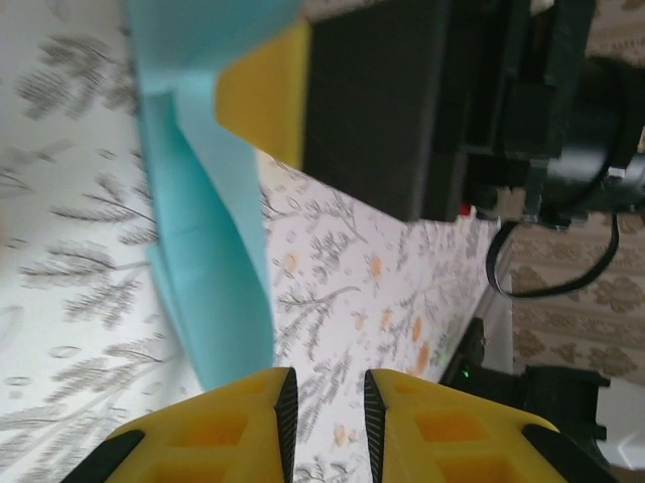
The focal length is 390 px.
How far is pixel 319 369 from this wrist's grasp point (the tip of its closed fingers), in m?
0.15

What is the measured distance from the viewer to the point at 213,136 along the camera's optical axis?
0.16 metres

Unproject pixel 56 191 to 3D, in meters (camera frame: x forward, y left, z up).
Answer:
(0.117, 0.081, 0.015)

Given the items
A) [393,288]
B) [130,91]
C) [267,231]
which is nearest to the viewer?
[130,91]

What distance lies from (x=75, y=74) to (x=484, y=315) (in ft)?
1.83

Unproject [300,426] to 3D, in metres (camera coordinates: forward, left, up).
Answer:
(0.227, 0.015, -0.107)

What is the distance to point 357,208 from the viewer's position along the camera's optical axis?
256mm

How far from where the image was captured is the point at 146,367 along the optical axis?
146mm

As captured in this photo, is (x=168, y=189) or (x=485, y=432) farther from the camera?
(x=168, y=189)

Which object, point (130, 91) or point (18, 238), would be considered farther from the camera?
point (130, 91)

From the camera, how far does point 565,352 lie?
27.85 inches

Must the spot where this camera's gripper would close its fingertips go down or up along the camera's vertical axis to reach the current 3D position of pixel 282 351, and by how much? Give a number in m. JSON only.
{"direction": "down", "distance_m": 0.024}

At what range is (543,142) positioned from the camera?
0.11 meters

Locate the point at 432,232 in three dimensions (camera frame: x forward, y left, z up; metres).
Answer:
(0.368, -0.100, 0.009)

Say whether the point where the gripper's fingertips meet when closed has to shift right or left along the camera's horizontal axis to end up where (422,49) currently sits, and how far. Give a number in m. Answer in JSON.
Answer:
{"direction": "right", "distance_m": 0.021}

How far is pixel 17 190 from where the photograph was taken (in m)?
0.11

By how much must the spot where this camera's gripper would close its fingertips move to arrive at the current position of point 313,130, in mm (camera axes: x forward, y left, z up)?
(4, 5, 62)

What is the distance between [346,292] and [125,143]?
6.34 inches

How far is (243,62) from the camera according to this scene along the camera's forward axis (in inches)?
4.18

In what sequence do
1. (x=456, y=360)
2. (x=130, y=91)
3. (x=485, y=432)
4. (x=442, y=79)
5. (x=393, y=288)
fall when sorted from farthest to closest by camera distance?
(x=456, y=360) → (x=393, y=288) → (x=130, y=91) → (x=442, y=79) → (x=485, y=432)

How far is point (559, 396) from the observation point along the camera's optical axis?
0.37 m

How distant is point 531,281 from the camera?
2.222ft

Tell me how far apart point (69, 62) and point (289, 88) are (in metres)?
0.07

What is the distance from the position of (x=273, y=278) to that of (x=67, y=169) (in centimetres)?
10.3

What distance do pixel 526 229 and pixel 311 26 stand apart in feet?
2.12

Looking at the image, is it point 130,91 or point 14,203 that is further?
point 130,91
